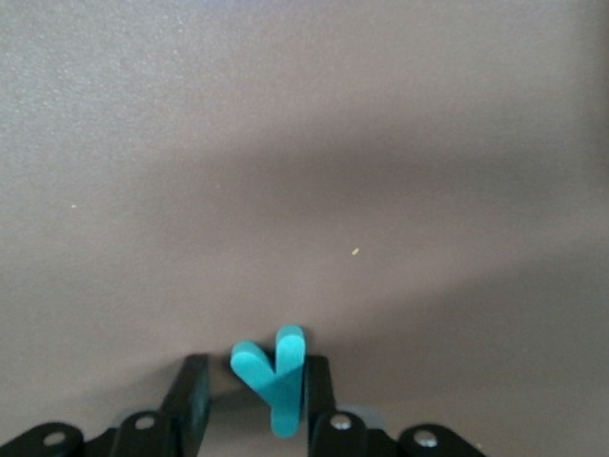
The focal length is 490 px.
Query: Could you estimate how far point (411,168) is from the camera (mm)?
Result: 146 mm.
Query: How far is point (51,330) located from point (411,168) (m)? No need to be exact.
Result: 0.12 m.
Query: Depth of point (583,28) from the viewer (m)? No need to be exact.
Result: 0.14 m.
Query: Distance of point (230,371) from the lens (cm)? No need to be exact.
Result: 16 cm.
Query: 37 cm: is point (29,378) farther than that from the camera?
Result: No.
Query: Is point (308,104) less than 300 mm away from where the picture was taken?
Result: Yes.
